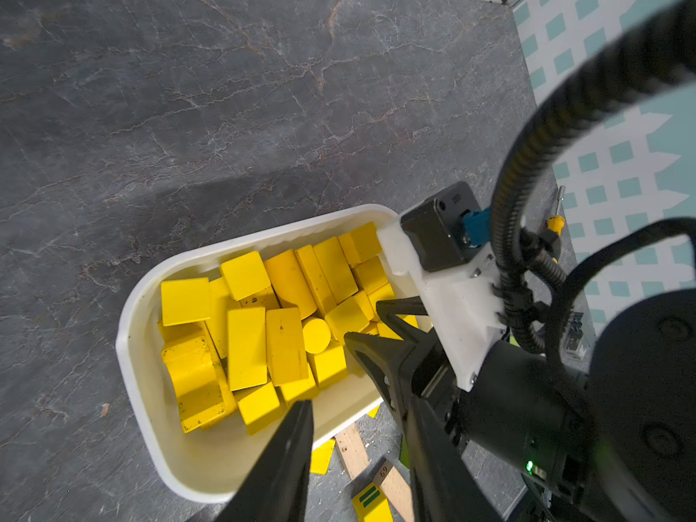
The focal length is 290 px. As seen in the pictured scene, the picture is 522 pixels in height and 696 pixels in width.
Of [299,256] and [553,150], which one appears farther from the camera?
[299,256]

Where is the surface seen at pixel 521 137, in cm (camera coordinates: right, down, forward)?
(4.3, -2.8, 7.0)

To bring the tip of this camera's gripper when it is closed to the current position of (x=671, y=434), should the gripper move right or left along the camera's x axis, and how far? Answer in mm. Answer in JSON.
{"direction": "right", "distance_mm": 88}

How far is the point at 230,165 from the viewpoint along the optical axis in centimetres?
27.8

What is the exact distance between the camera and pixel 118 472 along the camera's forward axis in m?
0.23

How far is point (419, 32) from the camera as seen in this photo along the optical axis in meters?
0.41

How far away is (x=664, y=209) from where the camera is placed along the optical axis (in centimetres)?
46.6

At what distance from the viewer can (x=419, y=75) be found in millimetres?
401

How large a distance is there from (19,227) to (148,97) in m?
0.13

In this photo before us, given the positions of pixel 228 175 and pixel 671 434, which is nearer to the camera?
pixel 671 434

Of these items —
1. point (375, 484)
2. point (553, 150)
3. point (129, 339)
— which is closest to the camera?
point (553, 150)

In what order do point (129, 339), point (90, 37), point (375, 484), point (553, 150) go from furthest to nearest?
point (375, 484) > point (90, 37) > point (129, 339) > point (553, 150)

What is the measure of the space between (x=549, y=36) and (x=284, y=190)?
23.30 inches

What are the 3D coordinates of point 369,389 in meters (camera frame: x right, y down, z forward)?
(0.021, 0.113, 0.277)

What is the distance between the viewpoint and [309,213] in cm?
31.1

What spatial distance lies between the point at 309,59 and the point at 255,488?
1.207 feet

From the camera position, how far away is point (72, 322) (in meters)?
0.22

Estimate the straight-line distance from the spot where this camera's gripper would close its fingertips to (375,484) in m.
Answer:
0.29

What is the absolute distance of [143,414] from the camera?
184 millimetres

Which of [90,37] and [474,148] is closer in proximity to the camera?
[90,37]

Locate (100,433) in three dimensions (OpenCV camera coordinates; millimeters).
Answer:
(-184, 120, 226)

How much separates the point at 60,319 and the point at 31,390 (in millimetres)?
47

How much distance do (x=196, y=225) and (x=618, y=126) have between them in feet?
2.19

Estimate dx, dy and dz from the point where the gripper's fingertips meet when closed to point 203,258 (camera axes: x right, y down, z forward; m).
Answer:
(-0.105, -0.050, 0.113)

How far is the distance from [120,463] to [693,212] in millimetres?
779

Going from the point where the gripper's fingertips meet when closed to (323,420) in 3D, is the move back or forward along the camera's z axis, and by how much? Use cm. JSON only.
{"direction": "forward", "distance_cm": 15.5}

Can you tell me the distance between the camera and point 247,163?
0.29 metres
